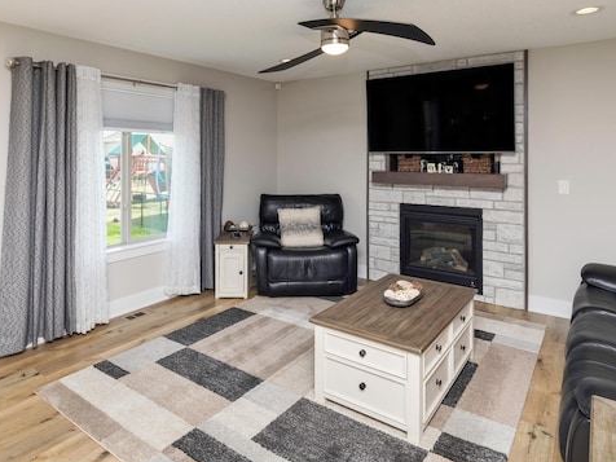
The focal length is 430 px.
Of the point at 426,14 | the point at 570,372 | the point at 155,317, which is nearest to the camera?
the point at 570,372

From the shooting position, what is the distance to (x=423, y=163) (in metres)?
4.76

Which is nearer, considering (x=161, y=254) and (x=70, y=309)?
(x=70, y=309)

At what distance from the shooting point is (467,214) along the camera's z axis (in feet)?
14.8

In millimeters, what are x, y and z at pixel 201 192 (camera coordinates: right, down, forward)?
(-1151, -420, 4641)

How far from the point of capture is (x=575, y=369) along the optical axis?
207 cm

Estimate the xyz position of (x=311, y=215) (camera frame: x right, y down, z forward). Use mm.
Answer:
(35, -182, 5017)

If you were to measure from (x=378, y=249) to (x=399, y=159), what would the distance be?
1056mm

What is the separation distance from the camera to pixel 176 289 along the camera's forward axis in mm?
4507

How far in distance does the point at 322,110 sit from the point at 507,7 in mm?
2739

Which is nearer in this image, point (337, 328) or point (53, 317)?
point (337, 328)

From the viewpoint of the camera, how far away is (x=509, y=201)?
4.27m

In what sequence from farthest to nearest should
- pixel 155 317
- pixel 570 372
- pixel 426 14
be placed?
pixel 155 317 → pixel 426 14 → pixel 570 372

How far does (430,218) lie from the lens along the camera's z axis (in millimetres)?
4728

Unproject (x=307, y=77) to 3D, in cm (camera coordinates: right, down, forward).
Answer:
(-1, -191, 535)

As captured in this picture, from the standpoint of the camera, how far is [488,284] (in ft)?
14.6

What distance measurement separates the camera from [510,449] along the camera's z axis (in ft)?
7.23

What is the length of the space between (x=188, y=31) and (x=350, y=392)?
113 inches

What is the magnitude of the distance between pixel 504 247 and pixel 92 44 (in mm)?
4217

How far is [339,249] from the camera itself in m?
4.56

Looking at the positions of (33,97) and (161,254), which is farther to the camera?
(161,254)

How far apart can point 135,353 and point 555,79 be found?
427 cm

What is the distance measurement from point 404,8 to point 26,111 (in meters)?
2.79
